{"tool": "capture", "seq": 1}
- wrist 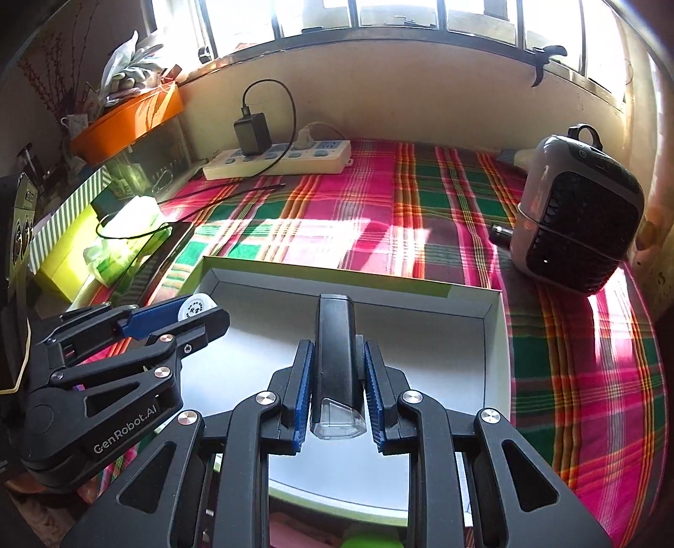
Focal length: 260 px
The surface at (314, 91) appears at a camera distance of 36.7 cm.
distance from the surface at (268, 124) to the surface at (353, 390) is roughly 50.0 cm
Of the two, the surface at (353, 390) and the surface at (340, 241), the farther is the surface at (340, 241).
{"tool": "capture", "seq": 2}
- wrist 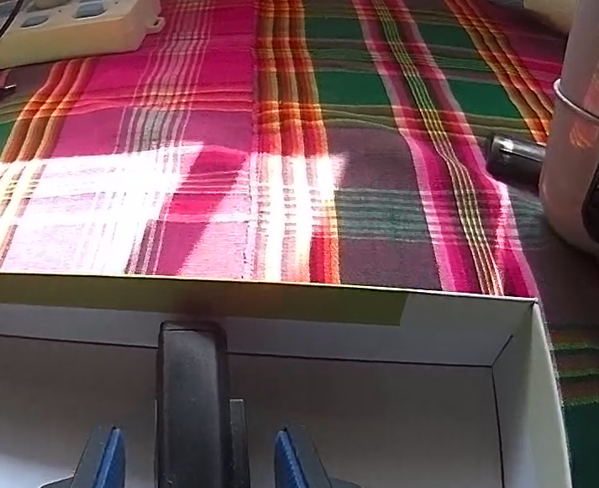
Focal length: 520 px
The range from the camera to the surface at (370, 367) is 15.4 cm.
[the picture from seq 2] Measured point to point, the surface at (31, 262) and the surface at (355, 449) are 13.7 cm apart.
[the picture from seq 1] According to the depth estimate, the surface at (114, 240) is 25.5 cm from the camera.
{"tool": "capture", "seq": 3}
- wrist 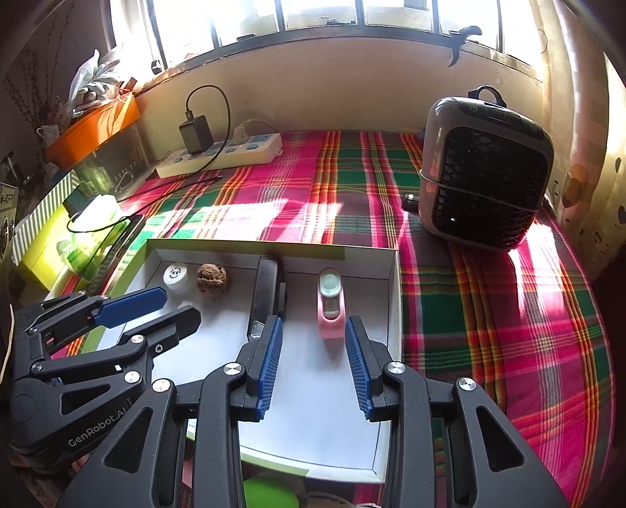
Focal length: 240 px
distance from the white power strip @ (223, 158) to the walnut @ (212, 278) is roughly 26.6 cm
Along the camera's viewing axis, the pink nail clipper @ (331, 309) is 15.6 cm out.
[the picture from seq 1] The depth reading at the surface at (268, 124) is 42.6 cm.
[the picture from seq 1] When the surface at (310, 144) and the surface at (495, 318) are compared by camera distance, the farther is the surface at (310, 144).
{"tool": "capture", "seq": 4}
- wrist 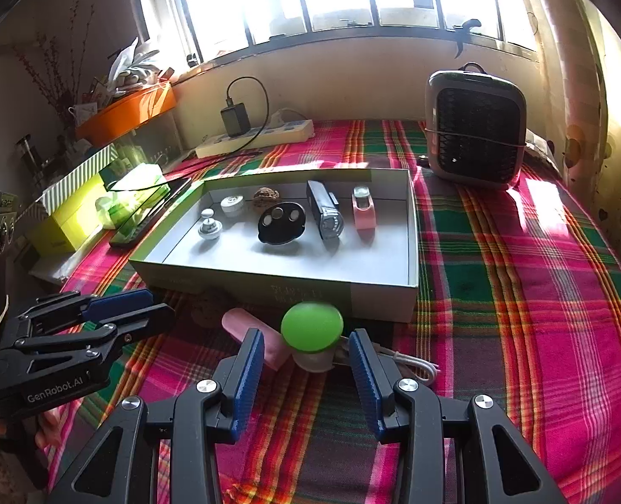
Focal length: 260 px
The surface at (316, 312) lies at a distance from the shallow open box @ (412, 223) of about 9.9 cm.
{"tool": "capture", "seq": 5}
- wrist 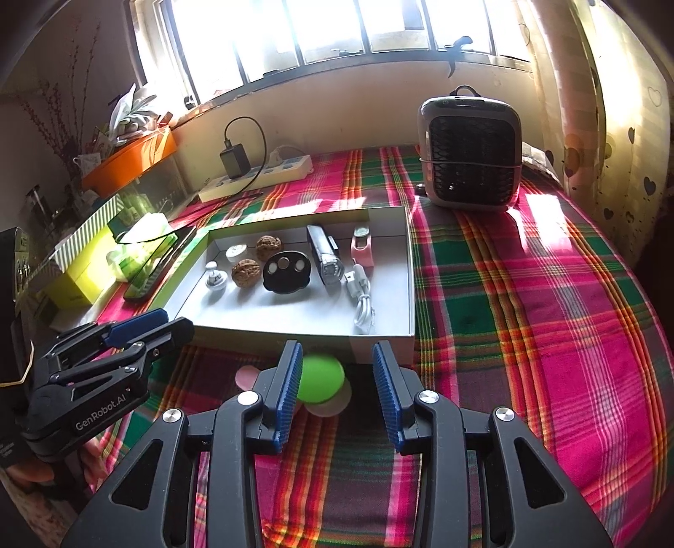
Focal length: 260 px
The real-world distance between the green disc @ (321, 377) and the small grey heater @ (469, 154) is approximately 25.3 cm.
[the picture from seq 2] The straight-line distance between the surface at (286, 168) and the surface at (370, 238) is 5.0 cm.
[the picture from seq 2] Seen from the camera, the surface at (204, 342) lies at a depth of 12.9 cm.
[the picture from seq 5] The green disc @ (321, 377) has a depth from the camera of 14.1 cm.
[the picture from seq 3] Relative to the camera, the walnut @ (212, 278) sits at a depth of 17.9 cm.
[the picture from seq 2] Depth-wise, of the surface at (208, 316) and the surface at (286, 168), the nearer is the surface at (208, 316).
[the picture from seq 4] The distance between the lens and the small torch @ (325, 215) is 21.2 cm.
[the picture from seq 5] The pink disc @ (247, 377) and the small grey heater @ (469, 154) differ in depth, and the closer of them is the pink disc.
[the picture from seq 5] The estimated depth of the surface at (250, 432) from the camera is 6.7 cm.
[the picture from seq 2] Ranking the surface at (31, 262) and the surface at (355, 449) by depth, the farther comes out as the surface at (31, 262).
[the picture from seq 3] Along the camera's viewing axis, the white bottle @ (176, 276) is 19.3 cm out.
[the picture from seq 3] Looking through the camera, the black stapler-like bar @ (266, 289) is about 16.3 cm away.
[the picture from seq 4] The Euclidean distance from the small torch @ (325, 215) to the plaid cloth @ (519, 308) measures 17.0 cm.
